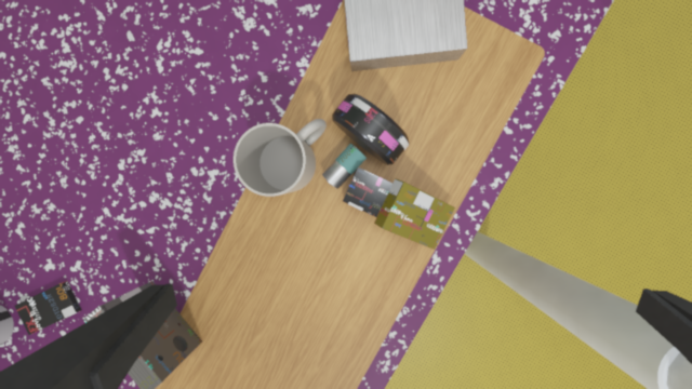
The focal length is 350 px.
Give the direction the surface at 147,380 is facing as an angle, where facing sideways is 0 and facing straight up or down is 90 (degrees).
90
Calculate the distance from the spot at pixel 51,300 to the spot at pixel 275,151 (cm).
34
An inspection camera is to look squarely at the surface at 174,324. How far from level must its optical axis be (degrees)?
0
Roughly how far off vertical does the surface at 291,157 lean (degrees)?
90
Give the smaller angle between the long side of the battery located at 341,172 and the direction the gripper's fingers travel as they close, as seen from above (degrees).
47
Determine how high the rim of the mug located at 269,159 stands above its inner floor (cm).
8
